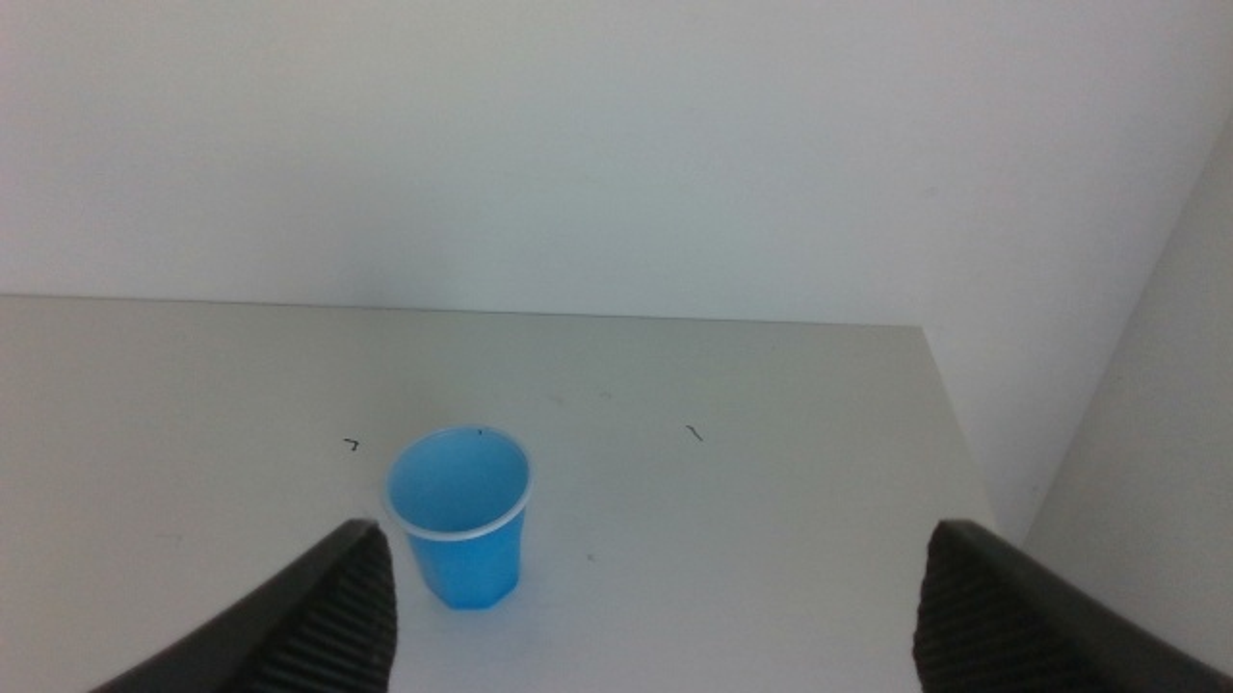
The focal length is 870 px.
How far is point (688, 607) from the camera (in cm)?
46.0
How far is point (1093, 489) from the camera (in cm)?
69.4
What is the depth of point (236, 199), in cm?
58.5
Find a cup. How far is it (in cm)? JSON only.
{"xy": [459, 474], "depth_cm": 45.0}
